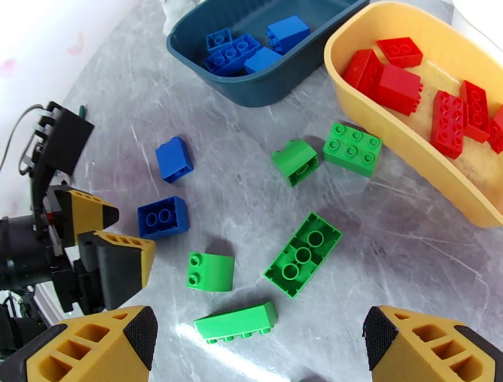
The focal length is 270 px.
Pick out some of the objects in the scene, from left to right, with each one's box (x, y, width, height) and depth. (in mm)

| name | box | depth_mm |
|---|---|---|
| blue toy brick | [138, 196, 51, 43] | 249 |
| blue toy brick | [156, 136, 38, 47] | 260 |
| dark blue plastic bin | [167, 0, 202, 107] | 273 |
| green toy brick | [187, 252, 48, 40] | 209 |
| green toy brick | [194, 302, 83, 42] | 186 |
| blue toy brick | [204, 34, 58, 42] | 270 |
| blue toy brick | [206, 28, 27, 26] | 286 |
| blue toy brick | [245, 47, 37, 27] | 243 |
| green toy brick | [264, 212, 79, 86] | 206 |
| blue toy brick | [267, 16, 43, 38] | 246 |
| green toy brick | [272, 139, 46, 48] | 211 |
| green toy brick | [323, 123, 59, 54] | 213 |
| yellow plastic bin | [324, 2, 179, 225] | 190 |
| red toy brick | [343, 49, 40, 51] | 210 |
| red toy brick | [376, 64, 47, 52] | 200 |
| red toy brick | [377, 37, 46, 31] | 223 |
| red toy brick | [430, 90, 36, 69] | 191 |

